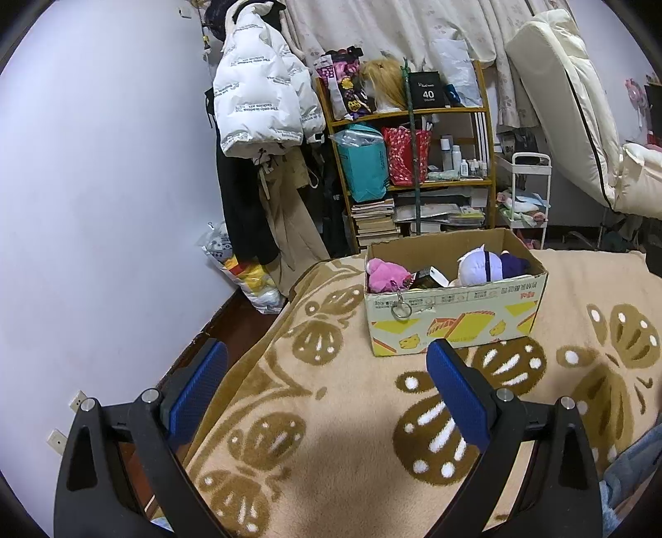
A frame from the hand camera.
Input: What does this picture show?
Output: A gripper with blue pads reaches toward a bed where a cardboard box of small items sits on a tan blanket, with shelves and hanging clothes behind it.
Input: Of the two, the point at (345, 51) and the point at (301, 421), which one is farther back? Tell me briefly.
Output: Farther: the point at (345, 51)
Input: From this vantage point, how far off is the pink plush at (385, 273)? Tell me briefly.
Output: 301 mm or so.
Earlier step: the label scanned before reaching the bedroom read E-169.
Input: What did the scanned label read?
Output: It read E-169.
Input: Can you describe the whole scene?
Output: This is a bedroom with a tan and brown patterned blanket spread over the bed and a box of soft toys and other small things on top. Behind the bed are a crowded shelf, a small white rack, pale curtains, and clothes hanging by the wall, including a white puffer jacket. Two dark gripper fingers with blue pads reach in from the bottom of the view.
Input: Of the point at (471, 387) and the butterfly-print blanket at (331, 414), which has the smaller depth? Tell me briefly.
Output: Looks like the point at (471, 387).
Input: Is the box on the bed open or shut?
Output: It is open at the top.
